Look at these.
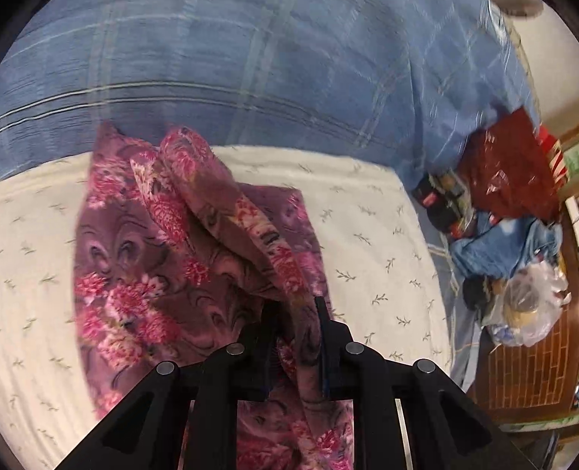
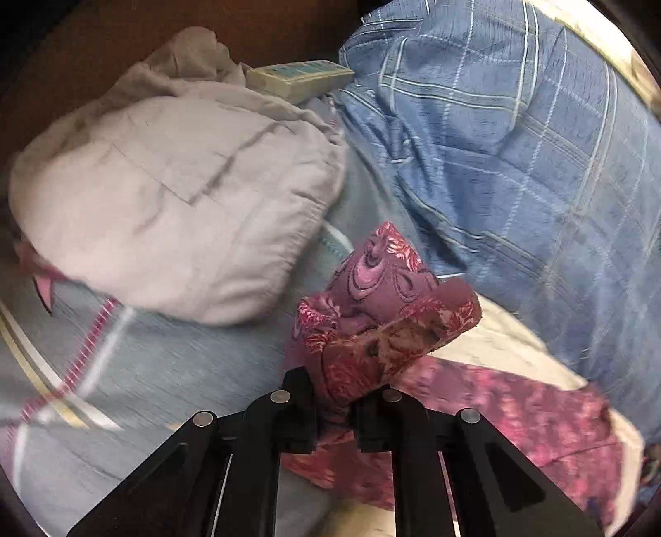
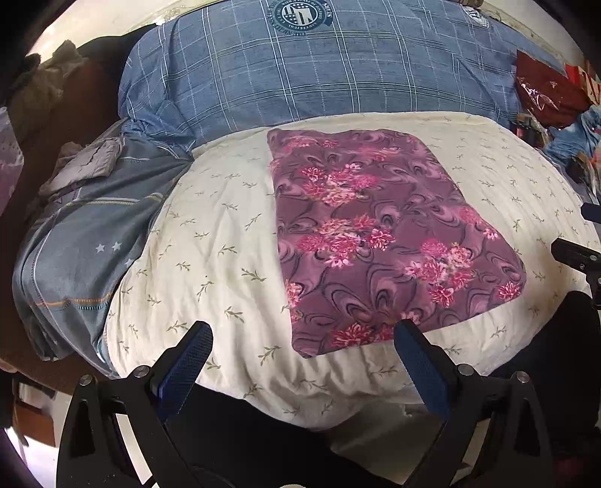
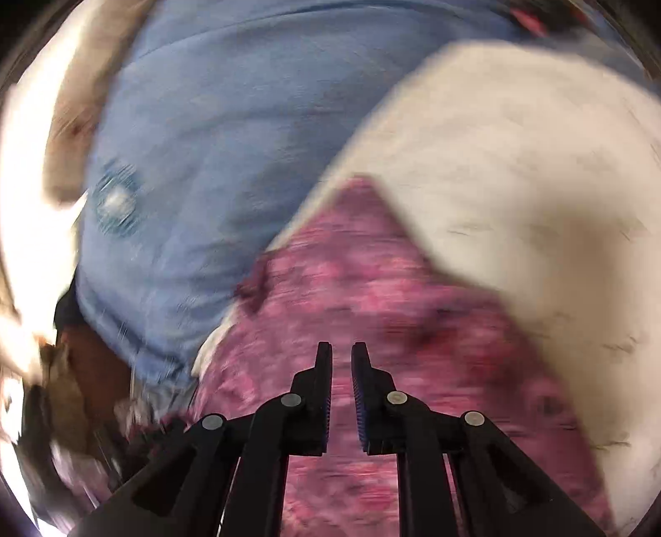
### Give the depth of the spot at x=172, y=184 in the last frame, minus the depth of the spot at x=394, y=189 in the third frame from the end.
114 mm

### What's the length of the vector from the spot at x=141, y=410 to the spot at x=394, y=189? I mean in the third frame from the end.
251 mm

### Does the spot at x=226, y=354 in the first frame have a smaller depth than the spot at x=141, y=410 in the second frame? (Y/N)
Y

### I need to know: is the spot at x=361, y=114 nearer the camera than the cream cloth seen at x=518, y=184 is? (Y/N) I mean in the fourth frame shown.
N

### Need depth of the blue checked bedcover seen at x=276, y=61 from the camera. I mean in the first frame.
129 mm

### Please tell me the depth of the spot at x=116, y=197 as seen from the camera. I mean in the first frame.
117 mm

